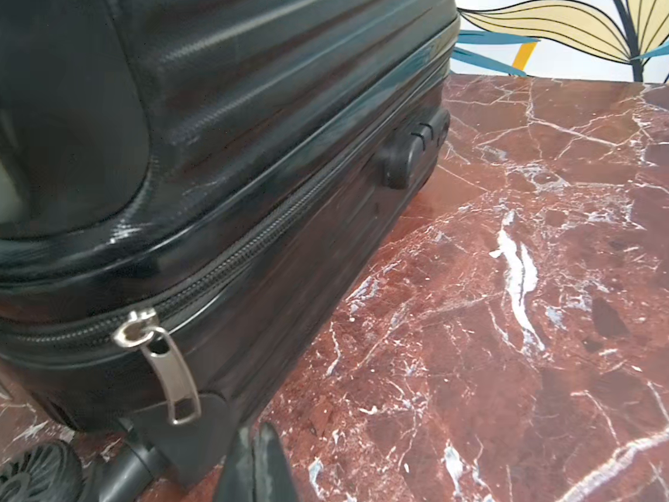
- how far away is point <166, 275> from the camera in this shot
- Around 0.116 metres.
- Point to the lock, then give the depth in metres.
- <410, 151>, 0.267 metres
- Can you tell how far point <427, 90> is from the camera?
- 0.288 metres from the camera.
